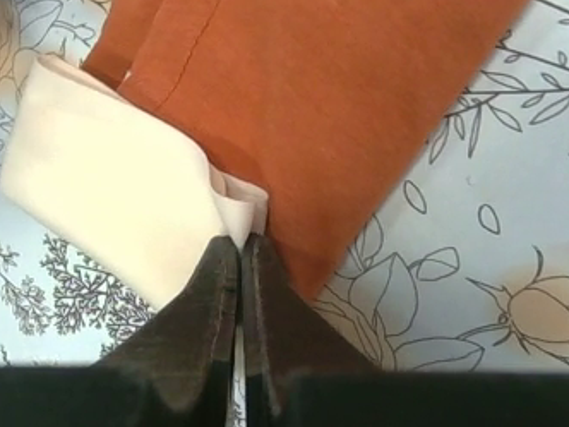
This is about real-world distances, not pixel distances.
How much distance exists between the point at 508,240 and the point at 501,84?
3.0cm

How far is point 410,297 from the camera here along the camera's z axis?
14.5 cm

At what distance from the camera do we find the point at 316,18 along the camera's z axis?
14.0 cm

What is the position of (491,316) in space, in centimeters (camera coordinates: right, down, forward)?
(4.1, 2.0, 13.7)

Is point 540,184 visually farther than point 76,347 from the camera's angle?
No

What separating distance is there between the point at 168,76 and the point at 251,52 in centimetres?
2.2

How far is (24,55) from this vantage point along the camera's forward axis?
19.6cm

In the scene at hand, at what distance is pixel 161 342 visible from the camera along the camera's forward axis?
3.46 inches

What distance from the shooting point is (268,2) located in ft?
0.474

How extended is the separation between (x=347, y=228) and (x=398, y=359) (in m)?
0.030

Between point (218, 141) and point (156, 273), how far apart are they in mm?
35

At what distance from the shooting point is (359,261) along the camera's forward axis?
15.0 centimetres

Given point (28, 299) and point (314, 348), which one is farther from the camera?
point (28, 299)

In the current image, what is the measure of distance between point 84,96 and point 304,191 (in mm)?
57

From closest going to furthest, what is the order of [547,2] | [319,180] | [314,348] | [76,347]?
1. [314,348]
2. [547,2]
3. [319,180]
4. [76,347]

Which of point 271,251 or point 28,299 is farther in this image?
point 28,299

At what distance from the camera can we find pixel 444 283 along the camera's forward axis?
14.1 centimetres

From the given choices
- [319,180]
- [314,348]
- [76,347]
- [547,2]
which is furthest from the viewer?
[76,347]

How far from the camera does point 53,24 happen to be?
189mm

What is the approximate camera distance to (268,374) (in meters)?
0.076

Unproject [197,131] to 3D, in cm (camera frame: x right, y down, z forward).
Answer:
(-2.0, -1.9, 15.4)

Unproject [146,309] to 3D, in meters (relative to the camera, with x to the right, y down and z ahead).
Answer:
(-0.038, 0.026, 0.183)

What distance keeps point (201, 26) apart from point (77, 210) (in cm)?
5.3
